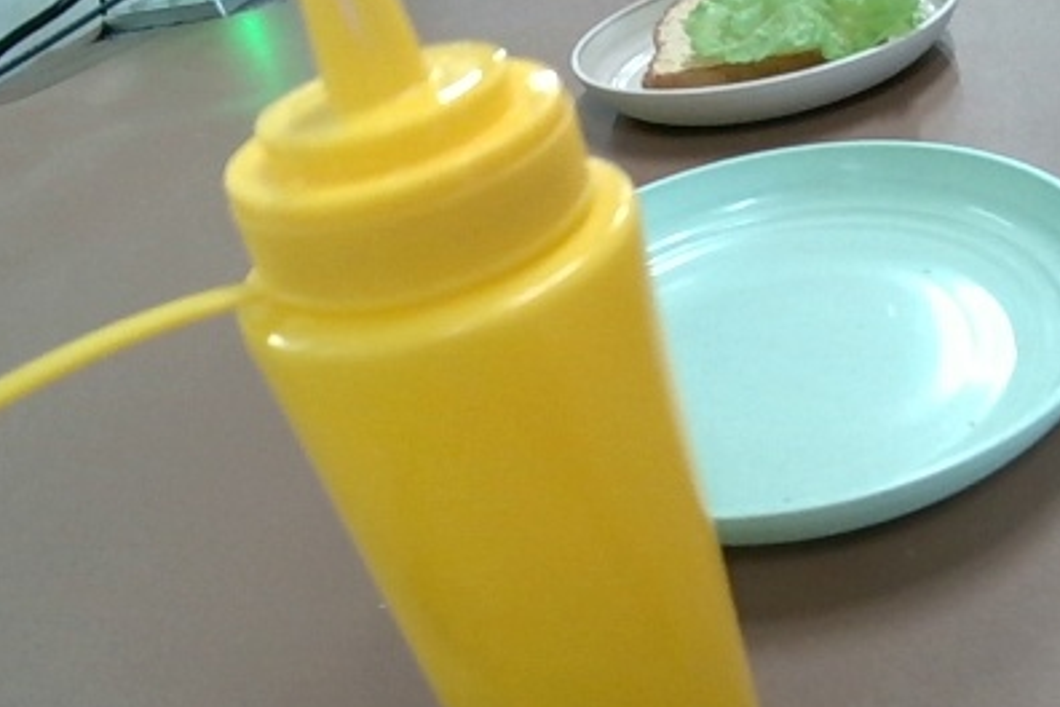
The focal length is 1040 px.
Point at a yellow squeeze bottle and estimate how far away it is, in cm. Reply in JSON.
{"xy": [451, 322], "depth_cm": 9.7}
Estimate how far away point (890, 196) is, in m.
0.36
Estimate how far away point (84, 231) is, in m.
0.56
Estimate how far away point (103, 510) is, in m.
0.34
